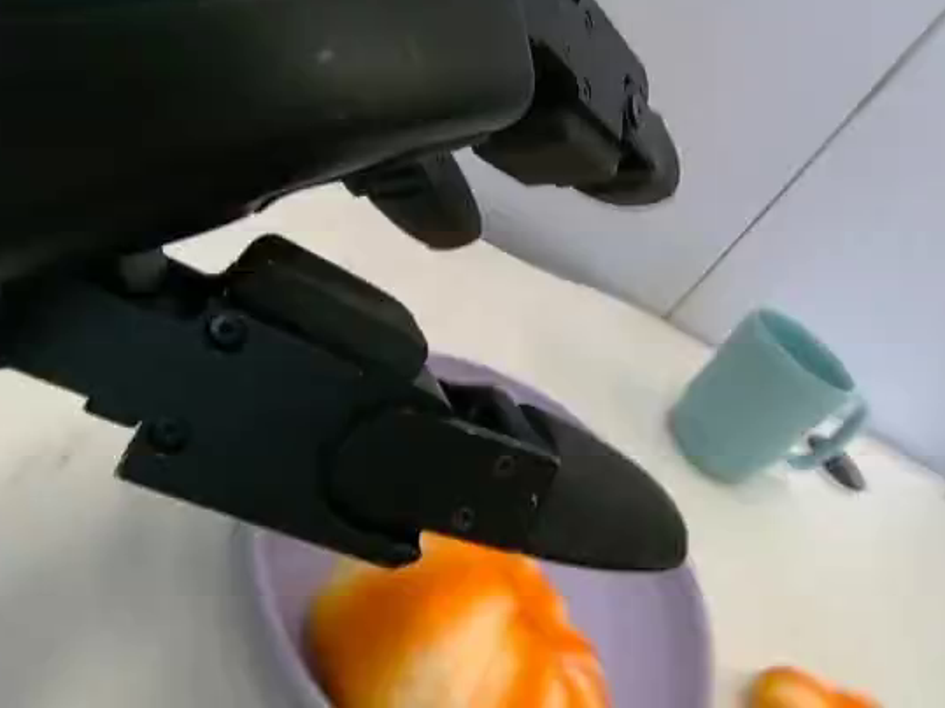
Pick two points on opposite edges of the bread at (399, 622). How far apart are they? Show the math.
Actual size ≈ 8.7 cm
Endpoints: (309, 622), (568, 622)
Size in pixels = 568 - 309 = 259 px
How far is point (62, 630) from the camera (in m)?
0.198
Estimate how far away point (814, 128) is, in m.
0.503
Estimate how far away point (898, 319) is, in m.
0.603
